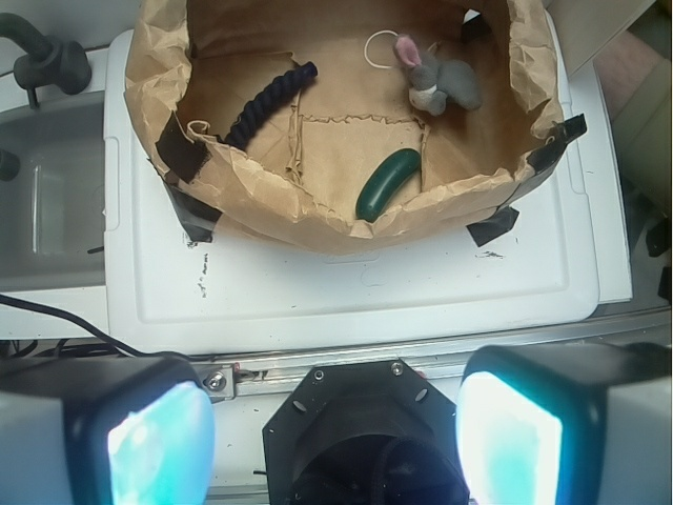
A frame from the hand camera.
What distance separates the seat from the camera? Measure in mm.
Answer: not in frame
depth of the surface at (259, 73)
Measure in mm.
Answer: about 293 mm
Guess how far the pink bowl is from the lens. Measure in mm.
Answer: pink bowl not found
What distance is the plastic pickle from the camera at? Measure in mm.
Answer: about 266 mm
